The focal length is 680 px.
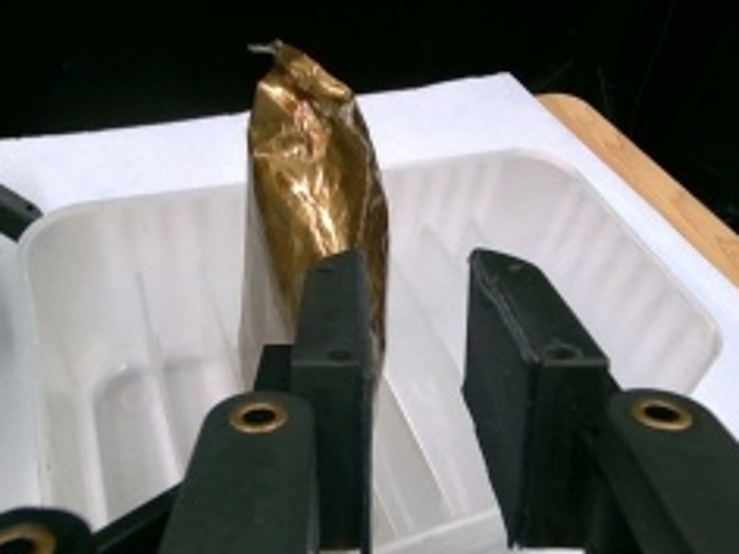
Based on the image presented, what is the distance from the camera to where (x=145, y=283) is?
0.926 feet

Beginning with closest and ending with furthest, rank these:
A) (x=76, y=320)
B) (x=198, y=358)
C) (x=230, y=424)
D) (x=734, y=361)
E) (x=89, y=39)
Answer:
(x=230, y=424) → (x=76, y=320) → (x=198, y=358) → (x=734, y=361) → (x=89, y=39)

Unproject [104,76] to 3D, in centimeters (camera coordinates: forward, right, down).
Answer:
(105.0, -41.5, -31.5)

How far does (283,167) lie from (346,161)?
1.4cm

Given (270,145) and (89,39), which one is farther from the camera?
(89,39)

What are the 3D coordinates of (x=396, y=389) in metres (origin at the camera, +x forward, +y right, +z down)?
(0.324, 0.012, 0.053)

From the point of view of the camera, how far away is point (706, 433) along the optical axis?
0.065m

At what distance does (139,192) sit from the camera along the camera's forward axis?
395mm

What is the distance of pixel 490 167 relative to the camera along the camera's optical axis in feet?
1.031

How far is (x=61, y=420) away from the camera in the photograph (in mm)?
228

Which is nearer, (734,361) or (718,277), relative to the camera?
(734,361)

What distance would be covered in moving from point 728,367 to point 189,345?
0.913ft

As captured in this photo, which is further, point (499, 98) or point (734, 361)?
point (499, 98)

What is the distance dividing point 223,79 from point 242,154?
0.780 m

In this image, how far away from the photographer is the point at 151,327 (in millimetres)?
296

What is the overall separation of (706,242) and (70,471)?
1.366 feet

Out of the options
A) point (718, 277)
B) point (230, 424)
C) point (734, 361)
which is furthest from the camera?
point (718, 277)

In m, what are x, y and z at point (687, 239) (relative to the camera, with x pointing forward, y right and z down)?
(0.461, 0.215, -0.026)

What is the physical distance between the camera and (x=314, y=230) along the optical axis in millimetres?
148

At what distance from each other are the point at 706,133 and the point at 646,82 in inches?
9.78

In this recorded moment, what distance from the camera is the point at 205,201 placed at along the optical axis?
26.8 centimetres

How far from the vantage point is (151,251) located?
274 mm

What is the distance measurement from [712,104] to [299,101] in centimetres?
157.0
